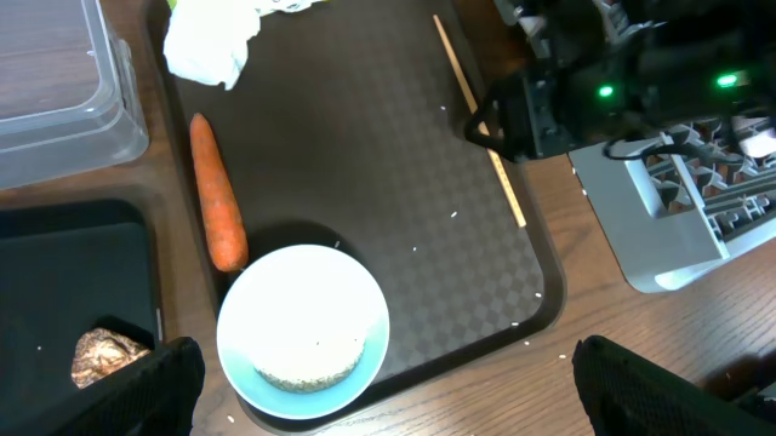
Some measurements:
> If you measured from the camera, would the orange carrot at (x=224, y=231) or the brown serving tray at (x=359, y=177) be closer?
The orange carrot.
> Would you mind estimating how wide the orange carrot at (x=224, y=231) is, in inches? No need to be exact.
About 1 in.
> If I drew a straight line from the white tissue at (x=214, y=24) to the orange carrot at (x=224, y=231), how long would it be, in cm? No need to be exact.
About 18 cm.
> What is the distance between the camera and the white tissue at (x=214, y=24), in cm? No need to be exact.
About 34 cm.
